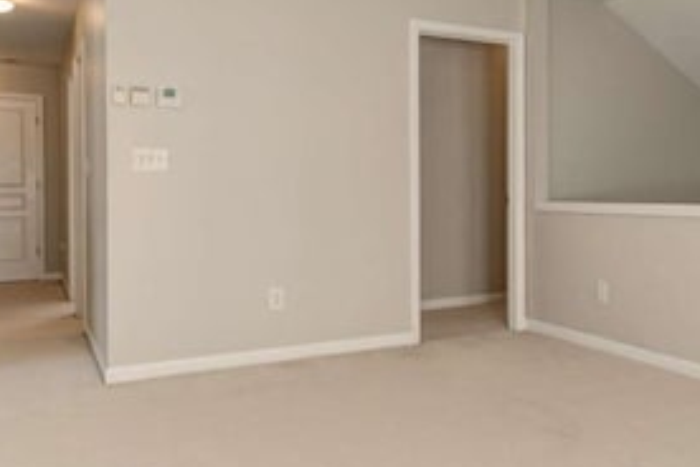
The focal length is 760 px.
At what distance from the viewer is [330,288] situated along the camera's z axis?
440 centimetres

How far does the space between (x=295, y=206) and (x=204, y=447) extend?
162 cm

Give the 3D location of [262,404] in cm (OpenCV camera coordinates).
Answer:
(-35, 75, 352)

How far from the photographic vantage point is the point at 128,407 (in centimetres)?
361

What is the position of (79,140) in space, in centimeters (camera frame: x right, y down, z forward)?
(-185, -67, 584)

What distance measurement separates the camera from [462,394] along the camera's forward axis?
3501 millimetres

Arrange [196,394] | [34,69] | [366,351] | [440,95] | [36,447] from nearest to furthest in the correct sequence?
[36,447] < [196,394] < [366,351] < [440,95] < [34,69]

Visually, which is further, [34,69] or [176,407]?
[34,69]

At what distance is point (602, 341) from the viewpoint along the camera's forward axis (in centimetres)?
424

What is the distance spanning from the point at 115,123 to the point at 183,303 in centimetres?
96

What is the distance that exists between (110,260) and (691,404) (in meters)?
2.85

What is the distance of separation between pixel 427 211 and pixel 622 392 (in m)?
2.72

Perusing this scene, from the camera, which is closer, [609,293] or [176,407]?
[176,407]

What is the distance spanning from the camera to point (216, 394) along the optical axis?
3719 millimetres

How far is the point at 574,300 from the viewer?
14.7 feet

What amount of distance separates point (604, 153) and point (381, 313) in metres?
1.95

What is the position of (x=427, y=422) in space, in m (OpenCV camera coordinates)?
(0.33, 0.77, 3.14)

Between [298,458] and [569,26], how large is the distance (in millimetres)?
3429

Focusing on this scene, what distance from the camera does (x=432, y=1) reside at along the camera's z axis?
176 inches

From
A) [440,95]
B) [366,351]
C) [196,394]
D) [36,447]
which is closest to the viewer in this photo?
[36,447]

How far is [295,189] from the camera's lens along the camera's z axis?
4301mm

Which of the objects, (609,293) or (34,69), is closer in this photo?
(609,293)

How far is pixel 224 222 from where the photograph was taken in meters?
4.19
